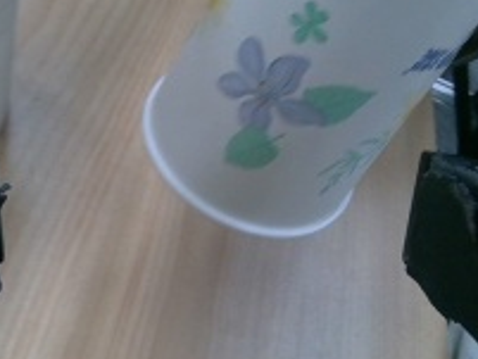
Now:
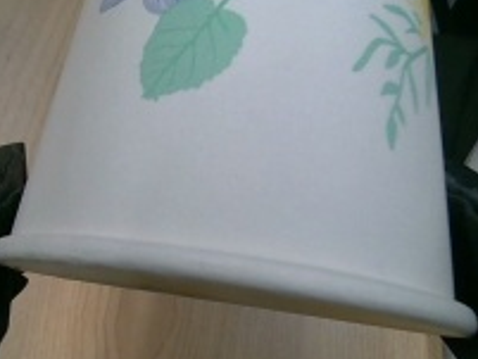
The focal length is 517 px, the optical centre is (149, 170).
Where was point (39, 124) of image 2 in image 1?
[77, 198]
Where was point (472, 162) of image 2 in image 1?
out of view
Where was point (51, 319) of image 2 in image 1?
out of view
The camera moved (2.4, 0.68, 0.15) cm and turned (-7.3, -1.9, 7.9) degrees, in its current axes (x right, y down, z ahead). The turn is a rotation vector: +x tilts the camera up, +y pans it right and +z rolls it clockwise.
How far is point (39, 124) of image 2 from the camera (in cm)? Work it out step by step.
Same point in image 1: (77, 198)
Lens distortion: small
With the camera's turn undone = (77, 198) rotated by (7.3, 1.9, -7.9) degrees = (94, 141)
Shift in x = 94 - 39 = 55 px
Pixels from centre = 94 - 149 = -55 px
Depth = (focal length · move right - pixels from centre · move ahead) / shift = (517 · 2.4 - (-55) · 0.15) / 55 = (1240.8 - (-8.25)) / 55 = 1249.05 / 55 = 22.7 cm
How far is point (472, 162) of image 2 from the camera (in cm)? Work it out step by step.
Same point in image 1: out of view, so can't triangulate
Depth ≈ 25.6 cm
